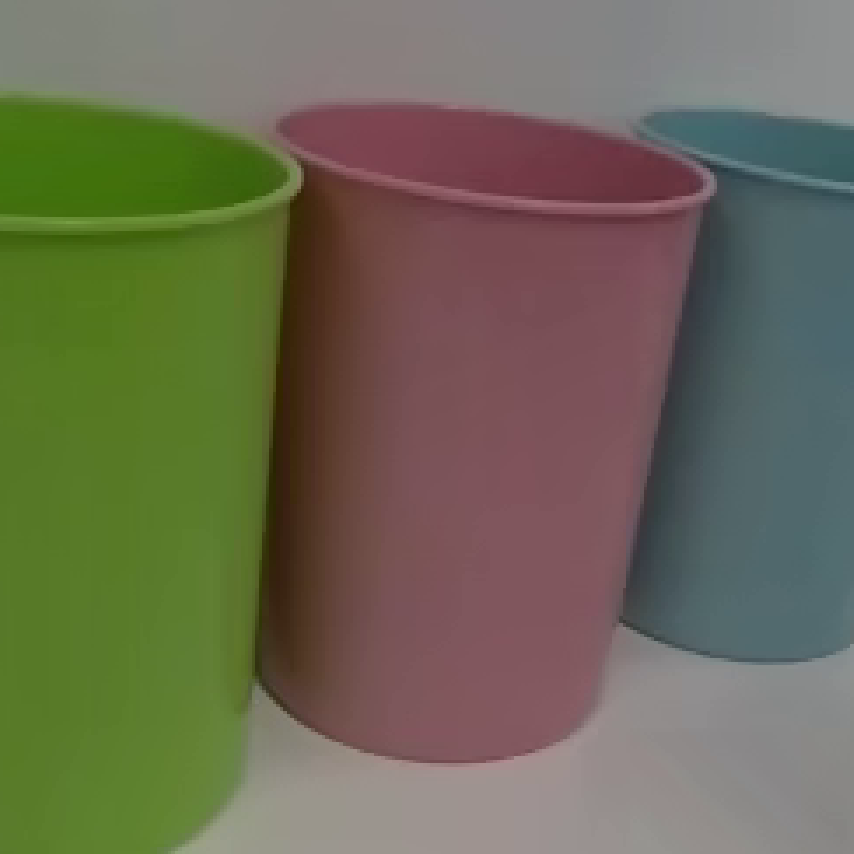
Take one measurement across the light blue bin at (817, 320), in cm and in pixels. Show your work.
Actual size: about 26.6 cm
Edge pixels: (756, 660), (822, 125)
Size in pixels = sqrt((822 - 756)^2 + (660 - 125)^2) = 539 px
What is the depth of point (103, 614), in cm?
41.8
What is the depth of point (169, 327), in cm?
39.0
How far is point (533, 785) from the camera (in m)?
0.538
